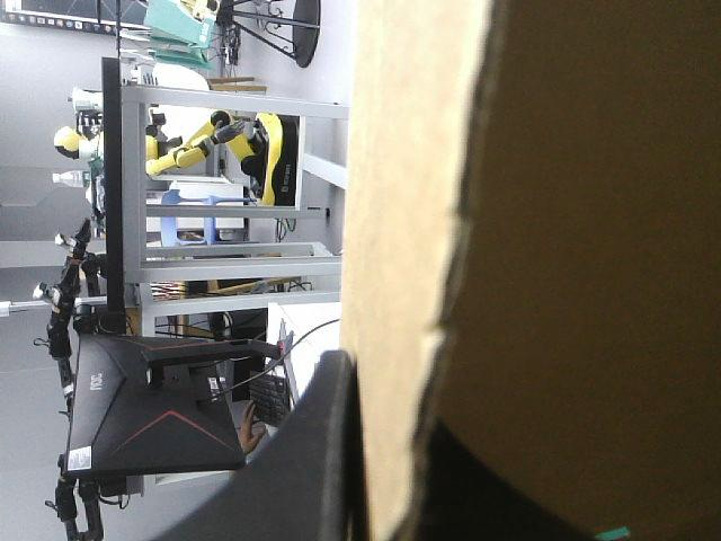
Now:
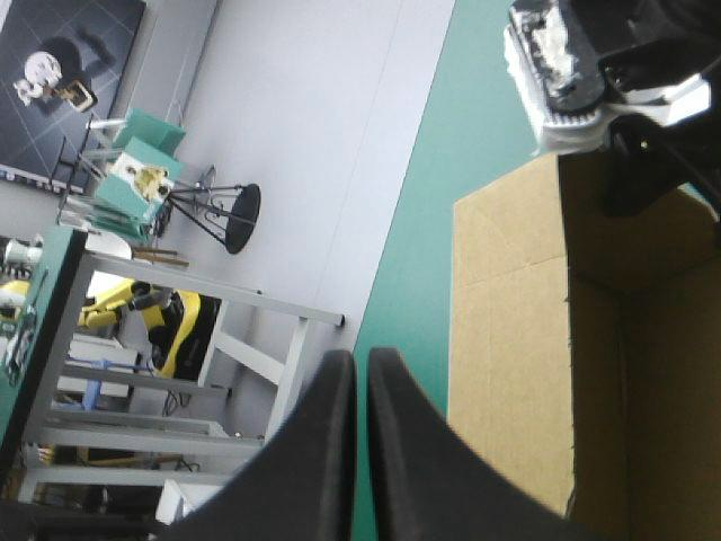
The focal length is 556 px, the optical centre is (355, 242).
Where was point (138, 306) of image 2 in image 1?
[220, 138]
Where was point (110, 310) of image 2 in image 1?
[195, 146]
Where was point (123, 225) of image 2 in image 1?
[187, 55]
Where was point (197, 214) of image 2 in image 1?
[261, 30]
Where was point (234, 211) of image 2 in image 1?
[296, 16]
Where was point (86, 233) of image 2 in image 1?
[117, 63]
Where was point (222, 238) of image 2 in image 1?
[290, 51]
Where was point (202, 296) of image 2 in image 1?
[281, 119]
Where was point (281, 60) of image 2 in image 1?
out of view
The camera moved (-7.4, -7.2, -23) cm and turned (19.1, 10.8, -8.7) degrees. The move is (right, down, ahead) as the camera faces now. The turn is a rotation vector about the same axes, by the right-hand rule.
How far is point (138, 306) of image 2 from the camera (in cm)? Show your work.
Match in image 1: (220, 138)
Lens distortion: small
Without the rotation = (220, 138) rotated by (-19.1, -10.8, 8.7) degrees = (109, 296)
Disparity in x = 109 - 138 = -29 px
Pixels from centre = 109 - 355 = -246 px
Depth = (focal length * move right - pixels from centre * move ahead) / disparity = (556 * (-7.4) - (-246) * (-23)) / (-29) = (-4114.4 - 5658) / (-29) = -9772.4 / (-29) = 337.0 cm
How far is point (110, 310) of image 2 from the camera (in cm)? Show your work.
Match in image 1: (195, 146)
Lens distortion: small
Without the rotation = (195, 146) rotated by (-19.1, -10.8, 8.7) degrees = (79, 300)
Disparity in x = 79 - 110 = -31 px
Pixels from centre = 79 - 355 = -276 px
Depth = (focal length * move right - pixels from centre * move ahead) / disparity = (556 * (-7.4) - (-276) * (-23)) / (-31) = (-4114.4 - 6348) / (-31) = -10462.4 / (-31) = 337.5 cm
